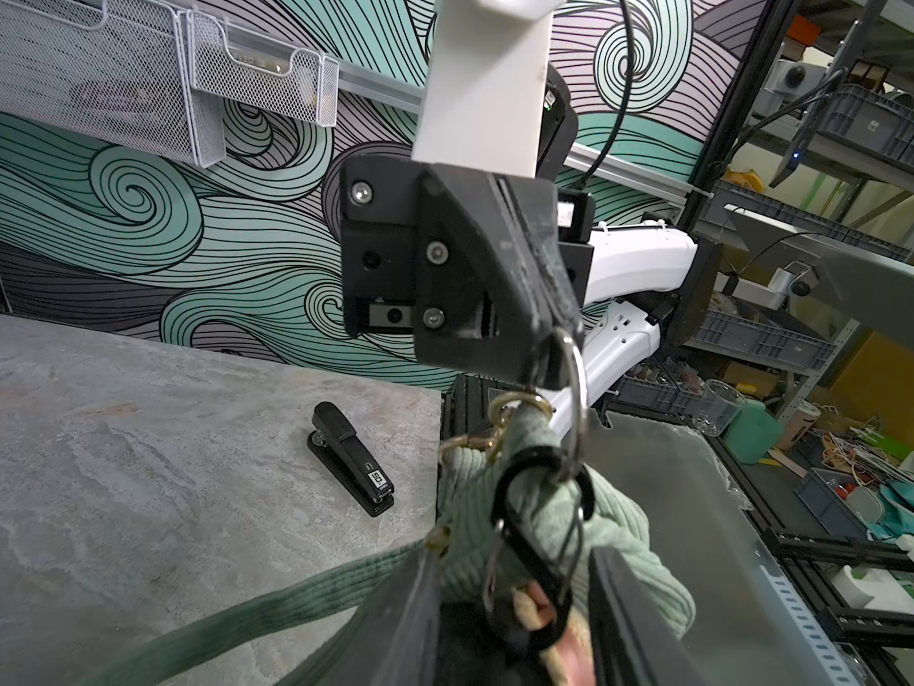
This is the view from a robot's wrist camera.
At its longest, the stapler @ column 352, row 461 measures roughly 15.0 cm.
